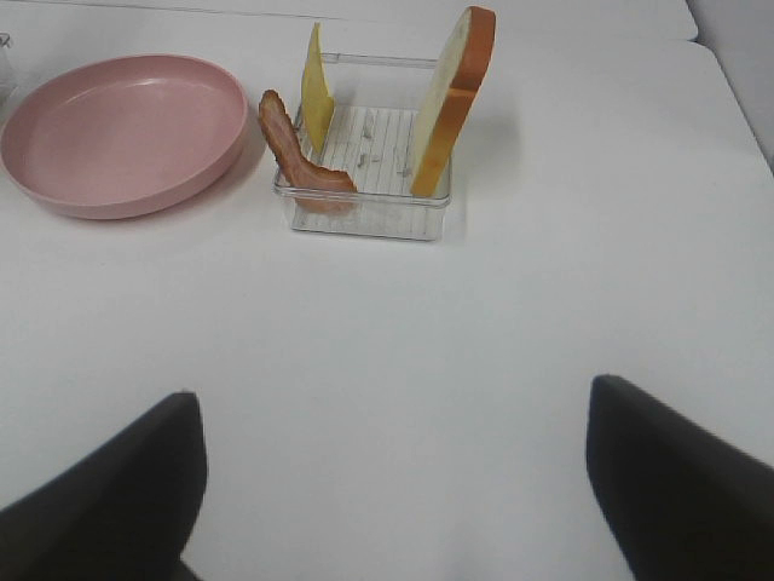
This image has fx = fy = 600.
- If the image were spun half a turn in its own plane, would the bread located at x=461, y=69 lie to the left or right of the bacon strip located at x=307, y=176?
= left
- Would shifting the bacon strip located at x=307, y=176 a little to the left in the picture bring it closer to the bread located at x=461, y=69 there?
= no
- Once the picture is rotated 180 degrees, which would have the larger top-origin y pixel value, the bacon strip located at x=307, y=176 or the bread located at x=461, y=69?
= the bread
